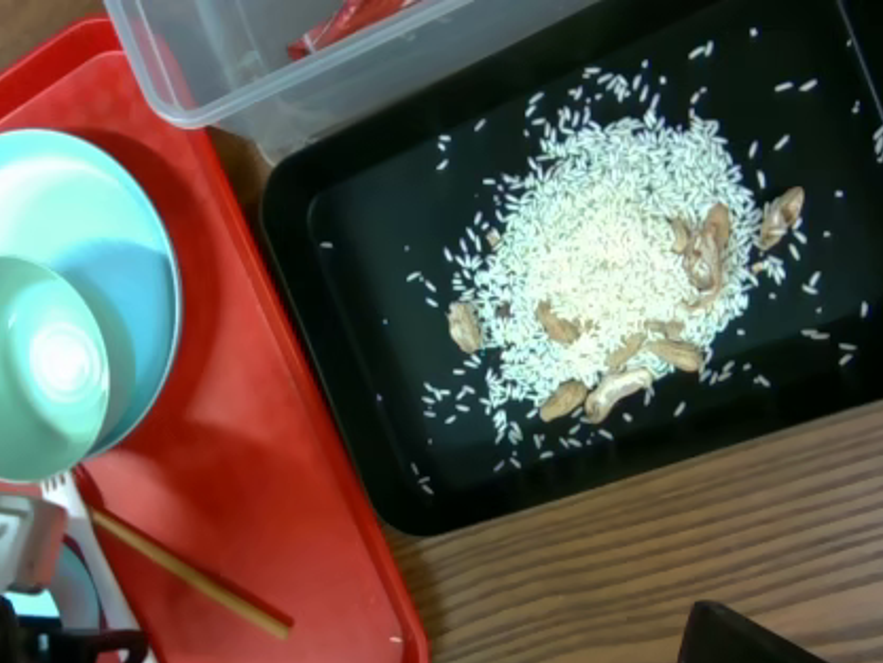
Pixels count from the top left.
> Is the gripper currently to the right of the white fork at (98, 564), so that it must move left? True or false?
True.
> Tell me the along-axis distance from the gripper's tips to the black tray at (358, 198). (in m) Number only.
0.280
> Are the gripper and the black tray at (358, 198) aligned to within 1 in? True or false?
True.
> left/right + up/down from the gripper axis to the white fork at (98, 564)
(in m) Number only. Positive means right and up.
(-0.149, -0.195)
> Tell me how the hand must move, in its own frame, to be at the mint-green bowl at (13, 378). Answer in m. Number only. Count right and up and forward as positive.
(-0.200, -0.096, 0.295)
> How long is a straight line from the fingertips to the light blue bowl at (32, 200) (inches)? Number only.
14.6
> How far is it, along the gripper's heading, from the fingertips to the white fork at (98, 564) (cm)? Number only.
24.9
